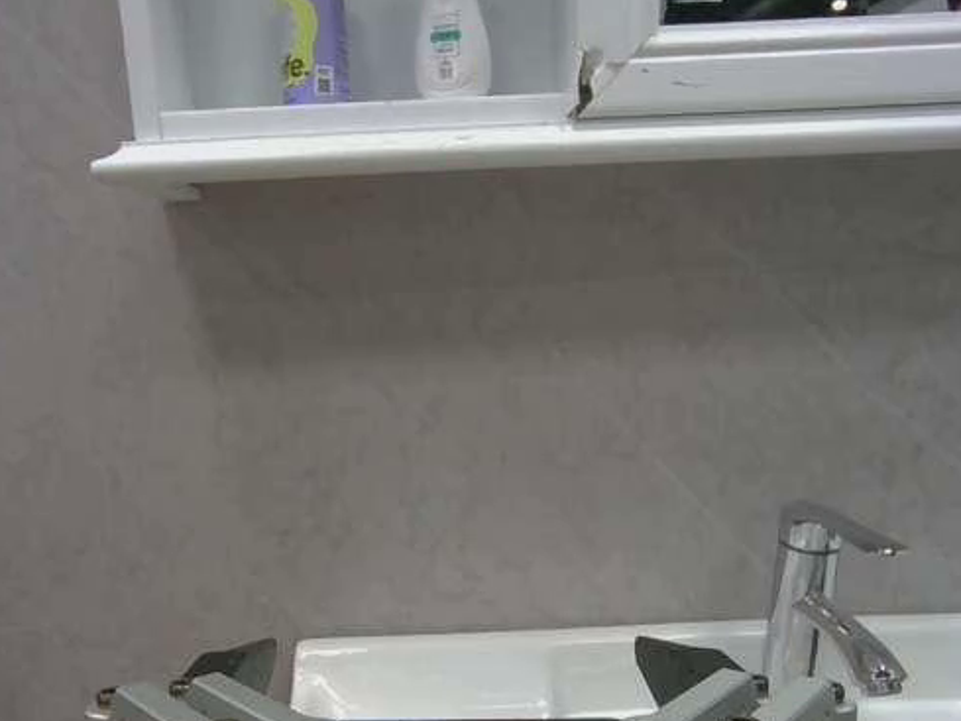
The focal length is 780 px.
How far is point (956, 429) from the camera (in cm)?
61.1
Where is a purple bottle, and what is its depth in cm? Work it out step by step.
Pixel: (317, 61)
Edge pixels: (287, 50), (346, 46)
Size in the image = sqrt((346 - 287)^2 + (50 - 46)^2) = 59 px
True size: about 3.8 cm
Distance from the camera = focal length * true size / size in the image = 780 * 3.8 / 59 = 50.2 cm
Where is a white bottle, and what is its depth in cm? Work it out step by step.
Pixel: (451, 52)
Edge pixels: (417, 46), (488, 46)
Size in the image = 488 - 417 = 71 px
True size: about 4.4 cm
Distance from the camera = focal length * true size / size in the image = 780 * 4.4 / 71 = 48.3 cm
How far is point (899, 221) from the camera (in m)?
0.573
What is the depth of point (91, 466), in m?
0.628
